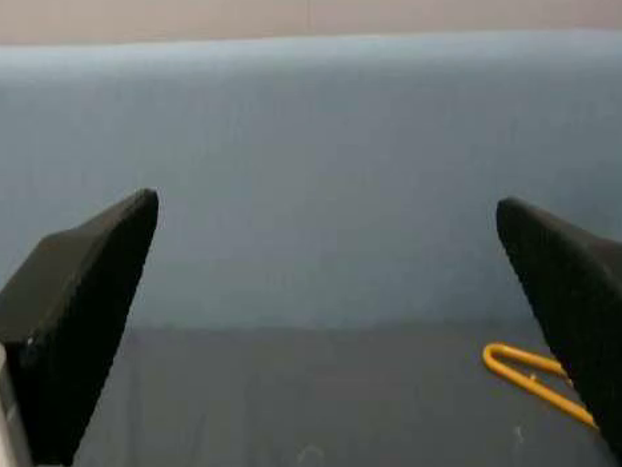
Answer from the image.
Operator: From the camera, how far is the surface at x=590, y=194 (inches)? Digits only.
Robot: 30.1
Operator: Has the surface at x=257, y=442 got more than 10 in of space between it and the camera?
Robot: yes
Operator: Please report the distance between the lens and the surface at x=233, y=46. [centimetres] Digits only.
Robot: 71.2
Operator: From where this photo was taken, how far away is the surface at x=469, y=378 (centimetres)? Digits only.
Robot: 62.5
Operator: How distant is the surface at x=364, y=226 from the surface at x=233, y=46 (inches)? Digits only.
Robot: 12.6
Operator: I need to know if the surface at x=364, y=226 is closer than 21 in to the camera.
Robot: no
